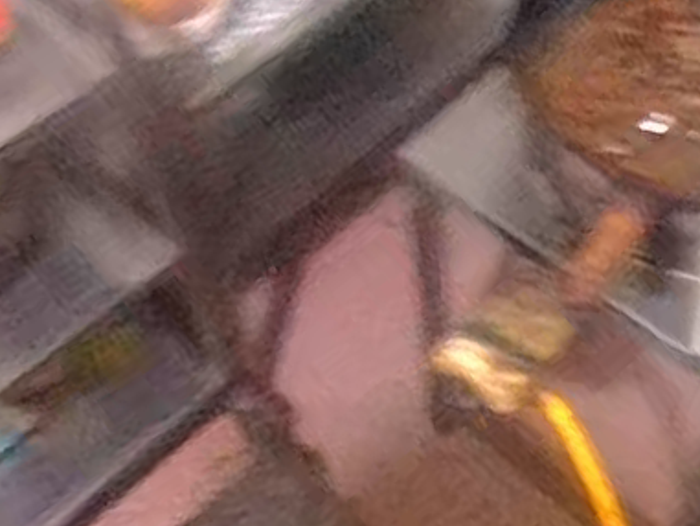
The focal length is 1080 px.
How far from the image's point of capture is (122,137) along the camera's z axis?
115.8 centimetres

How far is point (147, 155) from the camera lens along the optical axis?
121.7cm

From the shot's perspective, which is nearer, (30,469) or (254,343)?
(30,469)

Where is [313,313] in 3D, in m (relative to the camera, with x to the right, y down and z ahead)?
(-0.055, 0.076, 1.703)

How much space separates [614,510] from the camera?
1.02 meters

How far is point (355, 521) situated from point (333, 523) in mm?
32

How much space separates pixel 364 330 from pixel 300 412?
0.16m

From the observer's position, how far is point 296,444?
1.65 meters

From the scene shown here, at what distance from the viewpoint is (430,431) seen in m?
1.63

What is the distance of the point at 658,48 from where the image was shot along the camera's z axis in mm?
1078

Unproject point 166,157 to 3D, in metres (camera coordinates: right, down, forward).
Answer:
(-0.210, -0.124, 1.255)

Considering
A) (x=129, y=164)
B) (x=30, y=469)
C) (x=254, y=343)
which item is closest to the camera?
(x=129, y=164)

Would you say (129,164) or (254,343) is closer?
(129,164)

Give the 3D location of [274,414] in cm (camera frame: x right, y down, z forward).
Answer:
(-11.0, 22.3, 166.2)

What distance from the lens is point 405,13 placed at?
4.725 ft

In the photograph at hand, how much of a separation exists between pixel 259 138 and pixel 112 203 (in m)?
0.25

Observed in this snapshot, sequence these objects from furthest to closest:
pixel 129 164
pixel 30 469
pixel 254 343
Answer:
1. pixel 254 343
2. pixel 30 469
3. pixel 129 164

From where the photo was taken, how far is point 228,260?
4.971ft

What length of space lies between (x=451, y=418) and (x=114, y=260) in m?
0.60

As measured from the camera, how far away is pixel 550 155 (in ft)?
3.55

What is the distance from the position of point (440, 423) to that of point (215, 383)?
1.091 feet

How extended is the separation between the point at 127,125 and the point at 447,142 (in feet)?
1.11
